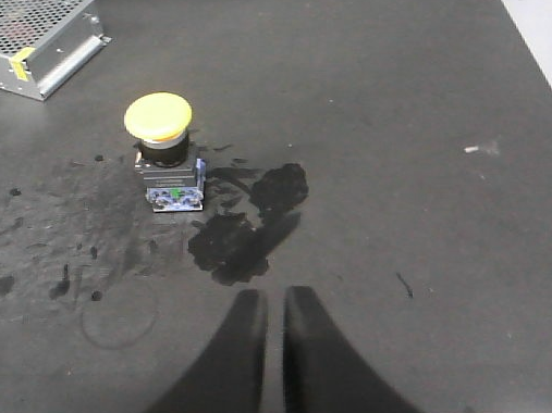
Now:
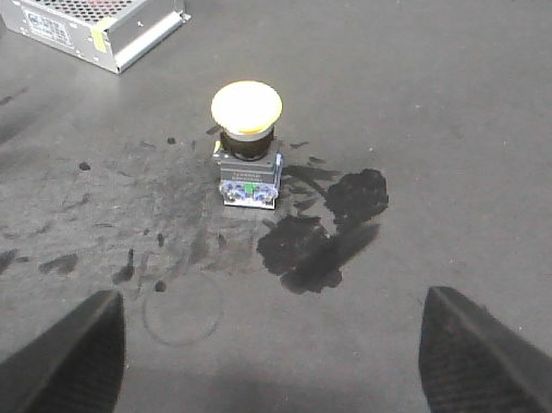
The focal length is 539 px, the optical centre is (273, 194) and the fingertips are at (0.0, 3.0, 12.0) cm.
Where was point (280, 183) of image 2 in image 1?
[205, 185]
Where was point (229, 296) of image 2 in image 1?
[163, 296]
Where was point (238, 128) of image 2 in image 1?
[152, 137]
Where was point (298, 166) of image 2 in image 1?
[223, 168]
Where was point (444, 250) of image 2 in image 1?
[361, 228]
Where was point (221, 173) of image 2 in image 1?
[145, 182]
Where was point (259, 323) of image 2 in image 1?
[193, 317]
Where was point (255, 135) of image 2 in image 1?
[169, 142]
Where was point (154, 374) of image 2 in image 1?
[95, 377]
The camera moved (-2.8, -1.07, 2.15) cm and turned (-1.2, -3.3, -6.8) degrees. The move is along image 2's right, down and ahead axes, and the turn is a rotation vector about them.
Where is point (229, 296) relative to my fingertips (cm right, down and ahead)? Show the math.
Same point in image 1: (163, 296)
Lens distortion: small
Corrected for the turn = (163, 296) rotated by (1.2, 3.3, 6.8) degrees = (185, 272)
Parallax in x = 185 - 229 = -44 px
Pixels from centre = 185 - 273 = -88 px
Depth = (focal length * move right - pixels from centre * move ahead) / parallax = (539 * (-2.8) - (-88) * 2.15) / (-44) = (-1509.2 - (-189.2)) / (-44) = -1320 / (-44) = 30.0 cm
Right of the camera = (x - centre x) * depth / focal length = (229 - 273) * 30.0 / 539 = -2.4 cm
Down from the camera = (y - centre y) * depth / focal length = (296 - 194) * 30.0 / 539 = 5.7 cm
Offset = (right, down, depth) - fingertips = (-2.4, 5.7, 30.0) - (0.0, 3.0, 12.0) = (-2.4, 2.7, 18.0) cm
Between the fingers? no
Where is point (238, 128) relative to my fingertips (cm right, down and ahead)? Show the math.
Same point in image 1: (152, 137)
Lens distortion: small
Corrected for the turn = (152, 137) rotated by (1.2, 3.3, 6.8) degrees = (192, 114)
Parallax in x = 192 - 238 = -46 px
Pixels from centre = 192 - 273 = -81 px
Depth = (focal length * move right - pixels from centre * move ahead) / parallax = (539 * (-2.8) - (-81) * 2.15) / (-46) = (-1509.2 - (-174.15)) / (-46) = -1335.05 / (-46) = 29.0 cm
Right of the camera = (x - centre x) * depth / focal length = (238 - 273) * 29.0 / 539 = -1.9 cm
Down from the camera = (y - centre y) * depth / focal length = (128 - 194) * 29.0 / 539 = -3.6 cm
Offset = (right, down, depth) - fingertips = (-1.9, -3.6, 29.0) - (0.0, 3.0, 12.0) = (-1.9, -6.6, 17.0) cm
Between the fingers? no
